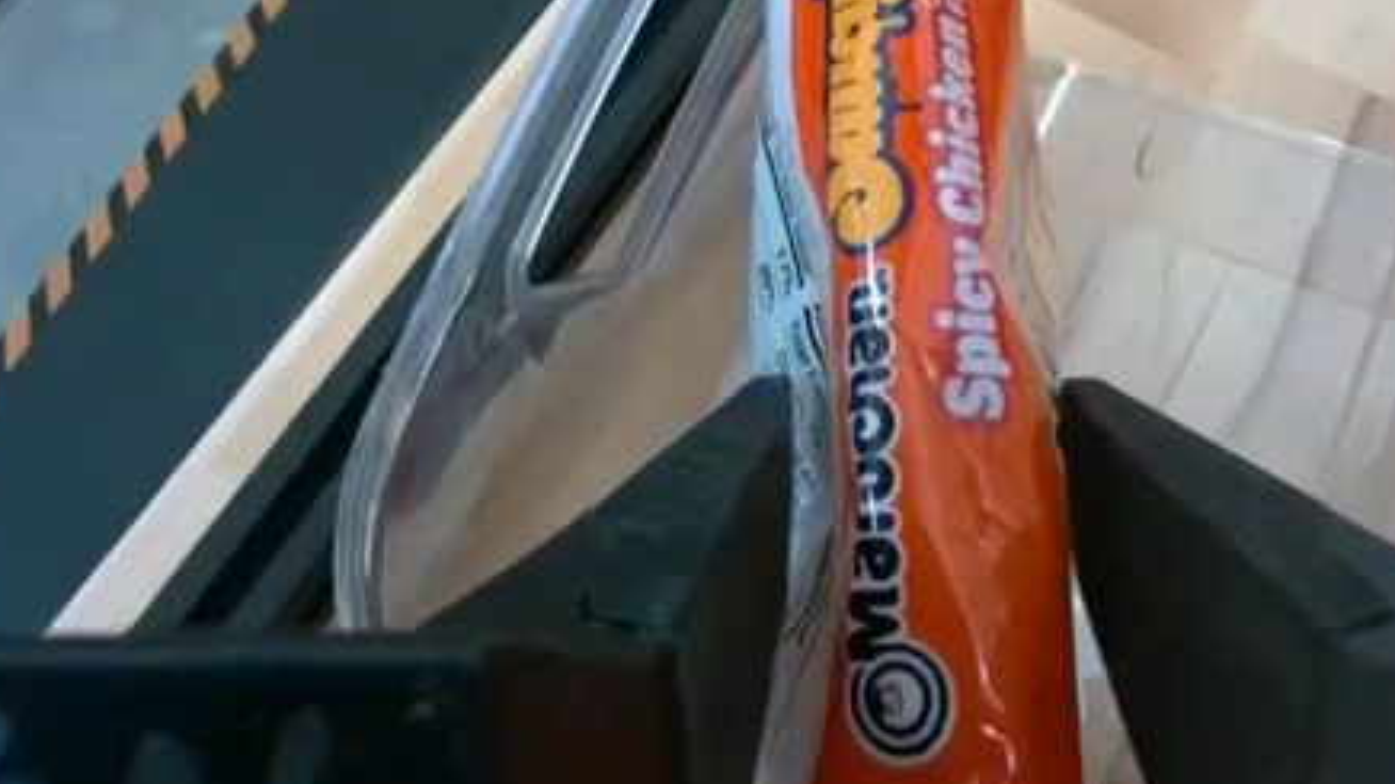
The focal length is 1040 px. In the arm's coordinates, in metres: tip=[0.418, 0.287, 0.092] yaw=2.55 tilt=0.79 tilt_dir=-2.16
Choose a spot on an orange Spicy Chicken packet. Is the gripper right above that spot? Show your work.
Orange Spicy Chicken packet: pixel (891, 264)
Where the gripper would land: (930, 420)
Error right in the picture ≈ -0.005 m
Error up in the picture ≈ 0.009 m
Picture right, in the arm's axes = (cos(yaw), sin(yaw)) = (cos(2.55), sin(2.55)) = (-0.830, 0.558)
Picture up, in the arm's axes = (-sin(yaw), cos(yaw)) = (-0.558, -0.830)
Move = error right × picture right + error up × picture up = -0.005 × (-0.830, 0.558) + 0.009 × (-0.558, -0.830) = (-0.001, -0.010) m
Target = tip + move = (0.418, 0.287) + (-0.001, -0.010) = (0.417, 0.277) m
Distance to move = √((-0.001)² + (-0.010)²) = 0.010 m
Lined up (within 0.02 m)? 0.010 < 0.02, so yes
